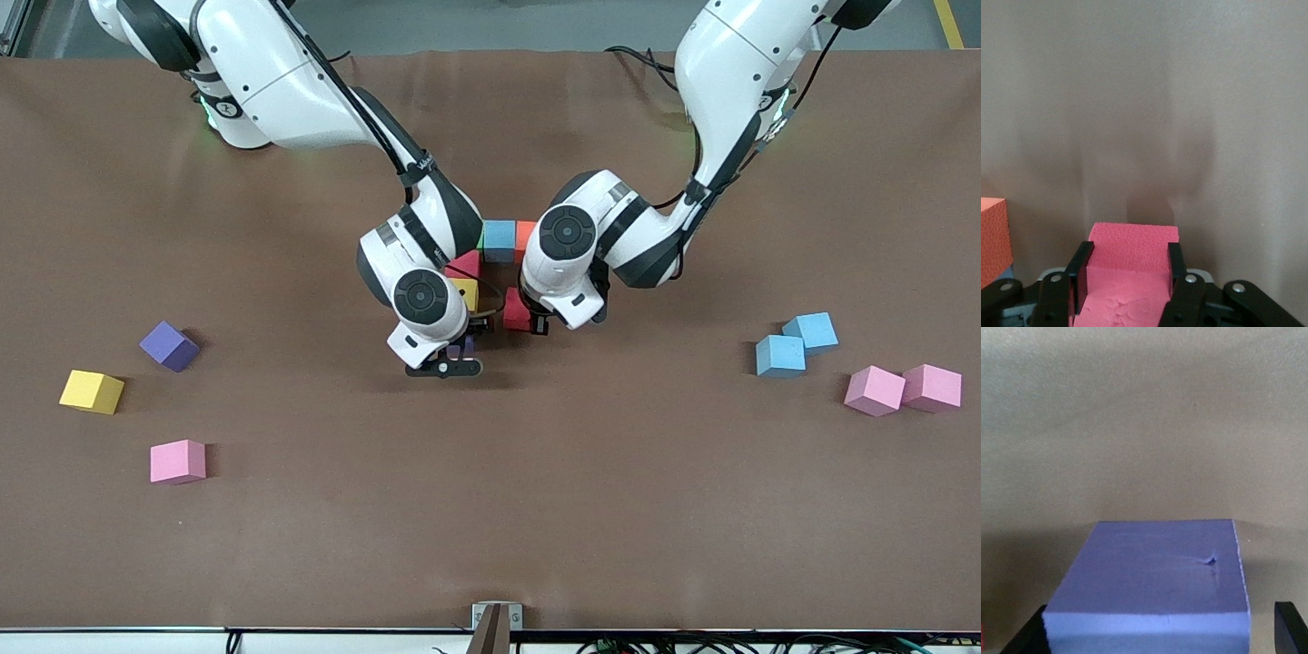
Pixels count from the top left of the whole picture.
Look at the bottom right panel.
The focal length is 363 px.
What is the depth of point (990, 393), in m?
0.140
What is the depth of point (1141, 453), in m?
0.142
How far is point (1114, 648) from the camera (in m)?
0.102
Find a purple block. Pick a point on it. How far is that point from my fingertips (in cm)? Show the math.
Where the fingertips would meet: at (1168, 609), depth ≈ 16.4 cm
Purple block: at (1158, 612), depth ≈ 9.9 cm
Ahead = object depth − fingertip depth = 9.9 − 16.4 = -6.5 cm
Right of the fingertips ≈ 0.1 cm
Down from the fingertips ≈ -2.3 cm
Distance = √(ahead² + right² + down²) = √((-6.5)² + 0.1² + (-2.3)²) = 6.9 cm
